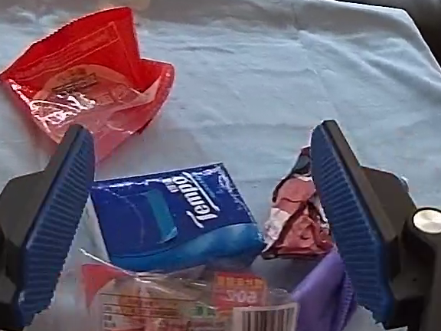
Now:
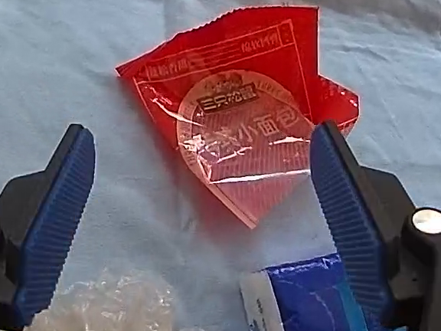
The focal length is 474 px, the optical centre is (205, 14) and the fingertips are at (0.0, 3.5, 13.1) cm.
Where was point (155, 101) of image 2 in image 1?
[22, 92]
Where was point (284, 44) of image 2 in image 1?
[111, 41]
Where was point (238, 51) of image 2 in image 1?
[78, 51]
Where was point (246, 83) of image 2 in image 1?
[89, 73]
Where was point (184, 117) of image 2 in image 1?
[43, 100]
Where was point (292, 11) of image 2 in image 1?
[113, 15]
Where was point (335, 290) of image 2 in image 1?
[144, 196]
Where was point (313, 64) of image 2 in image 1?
[136, 52]
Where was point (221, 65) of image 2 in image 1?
[68, 63]
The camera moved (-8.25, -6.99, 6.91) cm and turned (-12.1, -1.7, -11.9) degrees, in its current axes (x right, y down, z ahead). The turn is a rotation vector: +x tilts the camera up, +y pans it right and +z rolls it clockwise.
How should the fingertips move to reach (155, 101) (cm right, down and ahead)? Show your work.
Same point in image 1: (22, 92)
Lens distortion: large, but it has little effect on this depth
Without the rotation = (22, 92) rotated by (12.1, 1.7, 11.9) degrees = (37, -46)
Parallax in y = -46 - 101 = -147 px
Pixels from centre = -46 - 14 = -60 px
Depth = (focal length * move down - pixels from centre * move ahead) / parallax = (474 * (-6.99) - (-60) * 6.91) / (-147) = (-3313.26 - (-414.6)) / (-147) = -2898.66 / (-147) = 19.7 cm
Right of the camera = (x - centre x) * depth / focal length = (155 - 205) * 19.7 / 474 = -2.1 cm
Down from the camera = (y - centre y) * depth / focal length = (101 - 14) * 19.7 / 474 = 3.6 cm
From the fingertips = (right, down, depth) - fingertips = (-2.1, 3.6, 19.7) - (0.0, 3.5, 13.1) = (-2.1, 0.1, 6.6) cm
Would the fingertips close on that exact spot? no
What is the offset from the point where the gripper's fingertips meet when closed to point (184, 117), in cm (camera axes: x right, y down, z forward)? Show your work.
Same point in image 1: (43, 100)
Lens distortion: large, but it has little effect on this depth
Without the rotation = (43, 100) rotated by (12.1, 1.7, 11.9) degrees = (56, -34)
Parallax in y = -34 - 117 = -151 px
Pixels from centre = -34 - 14 = -48 px
Depth = (focal length * move down - pixels from centre * move ahead) / parallax = (474 * (-6.99) - (-48) * 6.91) / (-151) = (-3313.26 - (-331.68)) / (-151) = -2981.58 / (-151) = 19.7 cm
Right of the camera = (x - centre x) * depth / focal length = (184 - 205) * 19.7 / 474 = -0.9 cm
Down from the camera = (y - centre y) * depth / focal length = (117 - 14) * 19.7 / 474 = 4.3 cm
From the fingertips = (right, down, depth) - fingertips = (-0.9, 4.3, 19.7) - (0.0, 3.5, 13.1) = (-0.9, 0.8, 6.6) cm
Would the fingertips close on that exact spot? no
